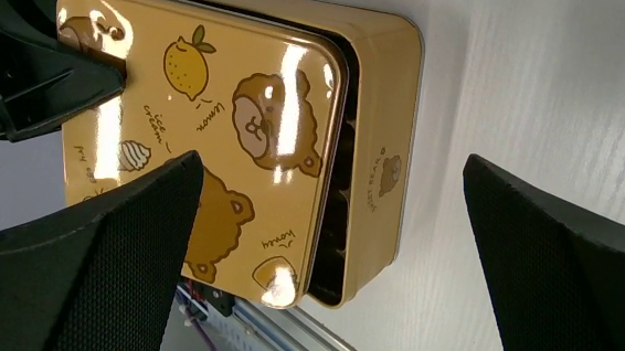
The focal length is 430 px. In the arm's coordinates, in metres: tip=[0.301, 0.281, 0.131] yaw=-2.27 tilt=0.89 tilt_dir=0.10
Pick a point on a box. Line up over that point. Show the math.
Box: pixel (388, 124)
Spot straight below the gripper: (474, 101)
Offset right in the picture ≈ -0.035 m
Offset up in the picture ≈ -0.014 m
Picture right, in the arm's axes = (cos(yaw), sin(yaw)) = (cos(-2.27), sin(-2.27)) = (-0.644, -0.765)
Picture up, in the arm's axes = (-sin(yaw), cos(yaw)) = (0.765, -0.644)
Move = offset right × picture right + offset up × picture up = -0.035 × (-0.644, -0.765) + (-0.014) × (0.765, -0.644) = (0.012, 0.036) m
Goal = tip + move = (0.301, 0.281) + (0.012, 0.036) = (0.313, 0.317) m
Length of the move = √(0.012² + 0.036²) = 0.038 m
Already lined up (within 0.02 m)? 0.038 ≥ 0.02, so no
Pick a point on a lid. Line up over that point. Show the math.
Lid: pixel (219, 138)
Spot straight below the gripper: (474, 101)
Offset right in the picture ≈ -0.109 m
Offset up in the picture ≈ -0.025 m
Picture right, in the arm's axes = (cos(yaw), sin(yaw)) = (cos(-2.27), sin(-2.27)) = (-0.644, -0.765)
Picture up, in the arm's axes = (-sin(yaw), cos(yaw)) = (0.765, -0.644)
Move = offset right × picture right + offset up × picture up = -0.109 × (-0.644, -0.765) + (-0.025) × (0.765, -0.644) = (0.051, 0.099) m
Goal = tip + move = (0.301, 0.281) + (0.051, 0.099) = (0.352, 0.380) m
Length of the move = √(0.051² + 0.099²) = 0.111 m
Already lined up (within 0.02 m)? 0.111 ≥ 0.02, so no
